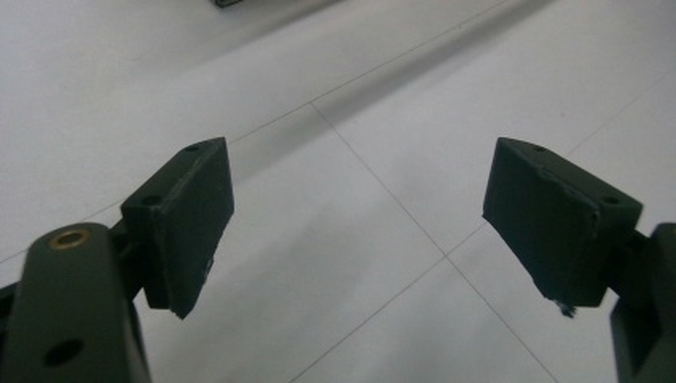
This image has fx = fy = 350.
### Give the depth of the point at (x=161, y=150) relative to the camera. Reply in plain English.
The depth of the point at (x=161, y=150) is 14.5cm.

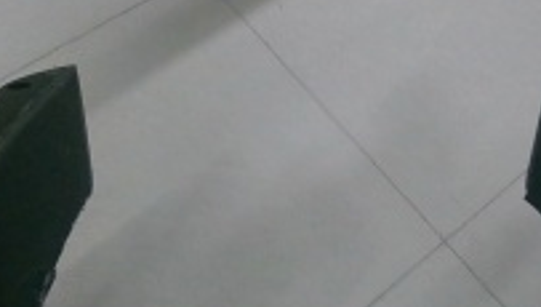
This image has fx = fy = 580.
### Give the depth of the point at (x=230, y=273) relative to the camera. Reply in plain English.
The depth of the point at (x=230, y=273) is 11.8cm.

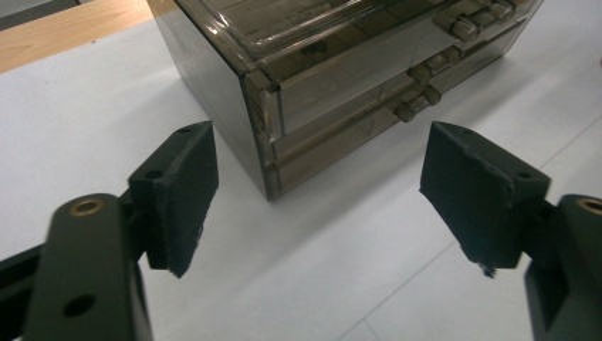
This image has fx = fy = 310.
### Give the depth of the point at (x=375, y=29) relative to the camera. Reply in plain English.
The depth of the point at (x=375, y=29) is 11.8cm.

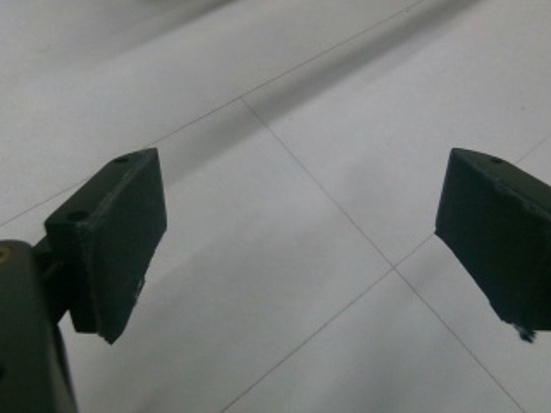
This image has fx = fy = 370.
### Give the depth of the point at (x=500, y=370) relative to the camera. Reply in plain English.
The depth of the point at (x=500, y=370) is 11.4cm.

